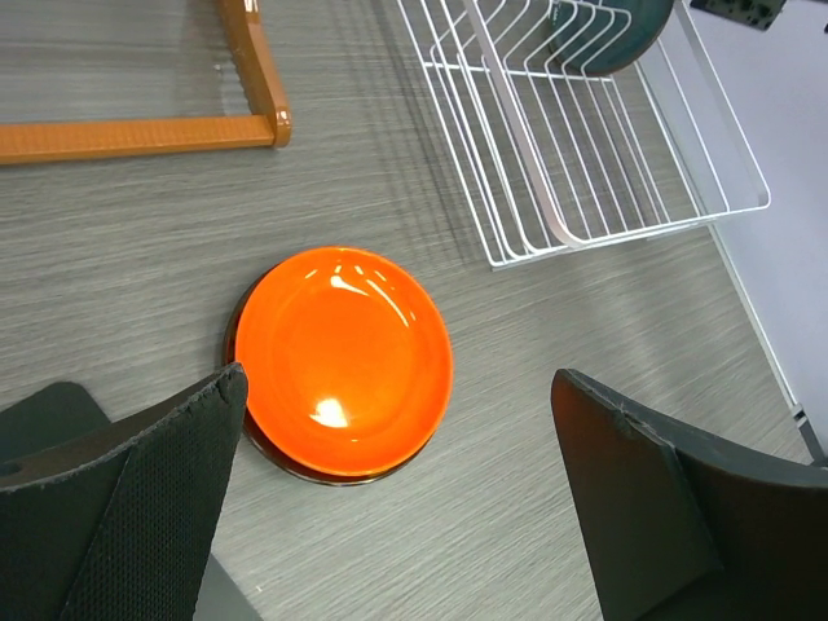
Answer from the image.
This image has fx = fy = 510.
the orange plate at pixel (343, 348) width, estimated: 0.15 metres
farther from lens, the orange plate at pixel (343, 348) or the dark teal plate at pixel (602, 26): The dark teal plate
